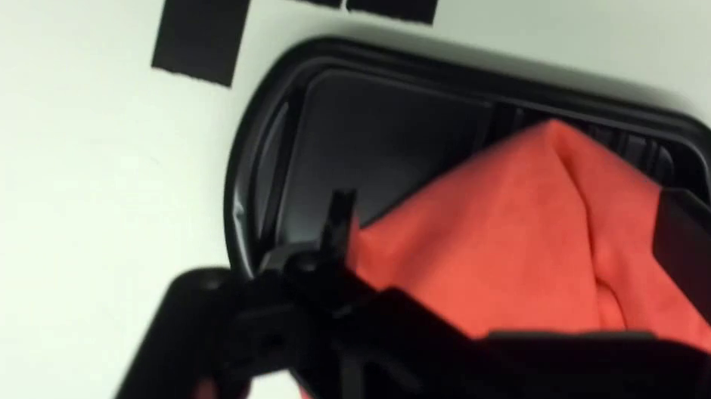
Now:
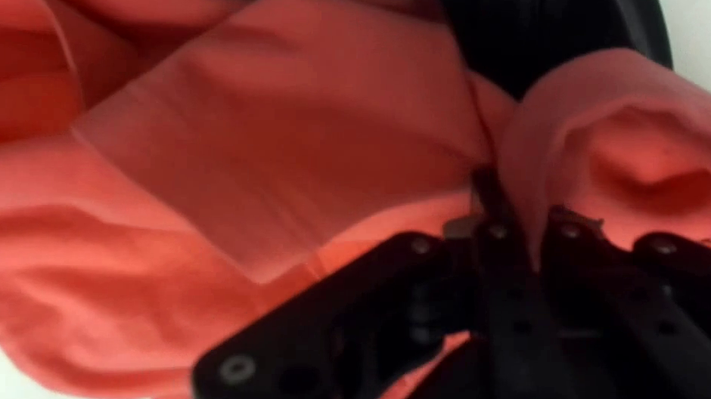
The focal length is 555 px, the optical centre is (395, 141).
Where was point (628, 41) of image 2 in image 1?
out of view
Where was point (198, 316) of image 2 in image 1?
hidden
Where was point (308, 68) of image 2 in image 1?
[517, 156]
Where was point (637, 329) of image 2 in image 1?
on the gripper
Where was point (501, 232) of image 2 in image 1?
on the gripper
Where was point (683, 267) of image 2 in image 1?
on the gripper
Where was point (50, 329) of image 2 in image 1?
hidden
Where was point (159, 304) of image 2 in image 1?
hidden
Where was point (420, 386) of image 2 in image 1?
on the gripper
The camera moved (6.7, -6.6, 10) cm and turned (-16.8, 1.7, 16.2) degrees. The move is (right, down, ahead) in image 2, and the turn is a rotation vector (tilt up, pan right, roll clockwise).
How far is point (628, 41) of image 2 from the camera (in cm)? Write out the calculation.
Same point in image 1: out of view, so can't triangulate
Depth ≈ 16.4 cm
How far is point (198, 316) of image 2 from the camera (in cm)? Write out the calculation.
Same point in image 1: hidden, so can't triangulate
Depth ≈ 21.1 cm
